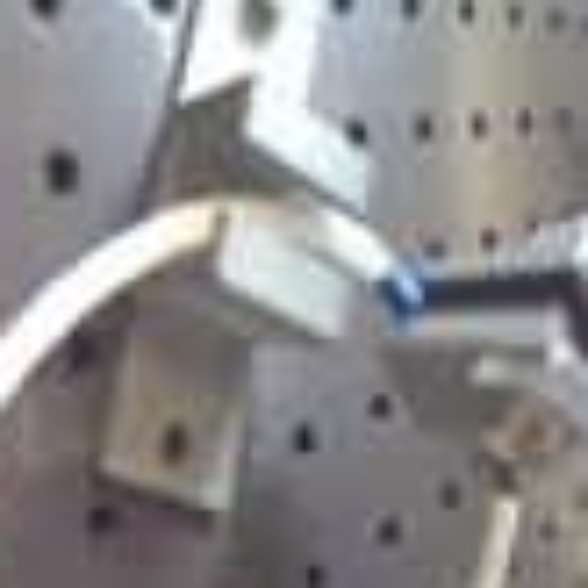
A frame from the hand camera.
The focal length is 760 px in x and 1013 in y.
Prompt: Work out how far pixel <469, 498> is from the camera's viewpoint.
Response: The depth of pixel <469, 498> is 20.3 centimeters.

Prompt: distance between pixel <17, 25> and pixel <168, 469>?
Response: The Euclidean distance from pixel <17, 25> to pixel <168, 469> measures 6.7 centimeters.

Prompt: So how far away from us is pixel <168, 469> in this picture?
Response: The range from the camera to pixel <168, 469> is 13.9 centimeters.

